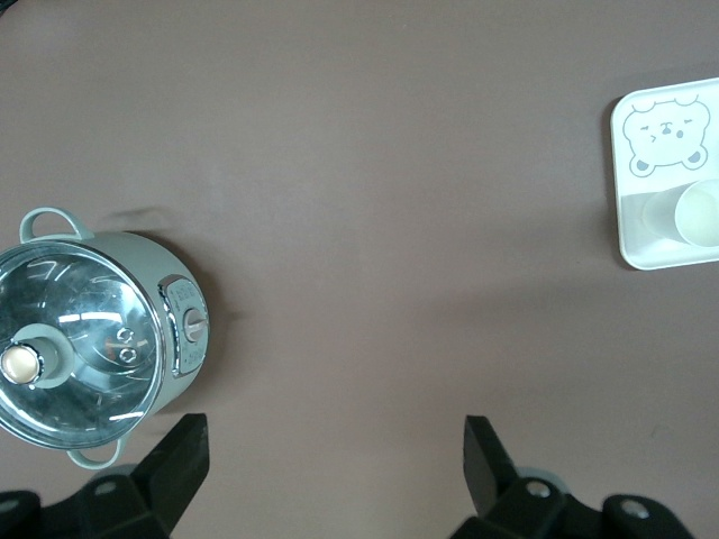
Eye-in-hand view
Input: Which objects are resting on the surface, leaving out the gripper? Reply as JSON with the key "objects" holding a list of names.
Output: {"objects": ["pot", "tray", "cup"]}
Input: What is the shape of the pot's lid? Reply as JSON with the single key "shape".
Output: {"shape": "round"}
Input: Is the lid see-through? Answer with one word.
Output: Yes
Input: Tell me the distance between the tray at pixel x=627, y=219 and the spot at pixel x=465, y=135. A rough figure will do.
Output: 9 inches
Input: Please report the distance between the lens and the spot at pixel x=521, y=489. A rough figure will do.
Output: 4 inches
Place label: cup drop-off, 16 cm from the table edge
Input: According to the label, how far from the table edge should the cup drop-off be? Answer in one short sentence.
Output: The cup drop-off should be 16 cm from the table edge.
